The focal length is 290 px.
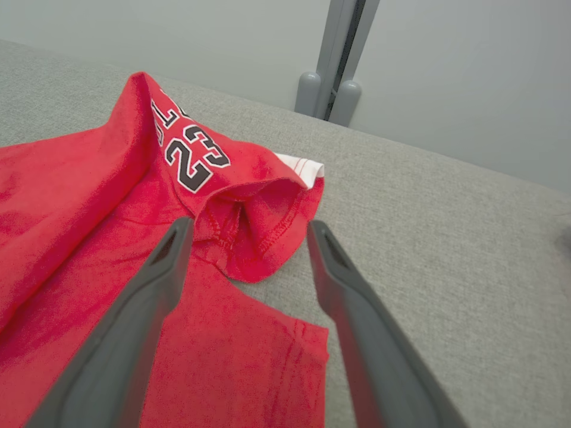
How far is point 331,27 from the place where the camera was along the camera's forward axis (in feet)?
1.483

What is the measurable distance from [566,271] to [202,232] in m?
0.249

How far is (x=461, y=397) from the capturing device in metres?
0.157

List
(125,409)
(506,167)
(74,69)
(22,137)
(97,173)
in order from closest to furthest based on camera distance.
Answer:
(125,409)
(97,173)
(22,137)
(74,69)
(506,167)

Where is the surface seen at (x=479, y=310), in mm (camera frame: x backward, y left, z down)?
(-186, -115, 58)

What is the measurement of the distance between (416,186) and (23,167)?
28.2cm

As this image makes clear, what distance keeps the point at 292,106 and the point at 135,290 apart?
1.816 ft

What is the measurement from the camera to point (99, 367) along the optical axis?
53 mm

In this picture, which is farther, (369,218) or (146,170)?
(369,218)

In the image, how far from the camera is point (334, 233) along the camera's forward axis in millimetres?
201

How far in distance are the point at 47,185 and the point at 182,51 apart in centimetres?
50.3

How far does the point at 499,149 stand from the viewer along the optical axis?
52.5cm

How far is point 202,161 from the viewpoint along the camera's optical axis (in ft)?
0.498

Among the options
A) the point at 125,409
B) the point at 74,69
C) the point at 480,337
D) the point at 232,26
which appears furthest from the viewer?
the point at 232,26

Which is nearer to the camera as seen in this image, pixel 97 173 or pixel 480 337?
pixel 97 173

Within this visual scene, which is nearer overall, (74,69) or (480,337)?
(480,337)

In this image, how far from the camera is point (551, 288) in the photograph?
0.205 meters

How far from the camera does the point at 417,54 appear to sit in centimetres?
44.9

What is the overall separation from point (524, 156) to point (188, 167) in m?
0.586

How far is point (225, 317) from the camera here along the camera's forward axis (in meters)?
0.150

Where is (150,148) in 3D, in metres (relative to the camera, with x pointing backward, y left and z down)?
(-0.168, 0.082, -0.040)

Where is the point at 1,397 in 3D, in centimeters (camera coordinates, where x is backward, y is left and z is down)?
(-11.7, 13.3, 8.7)

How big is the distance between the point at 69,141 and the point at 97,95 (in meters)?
0.098
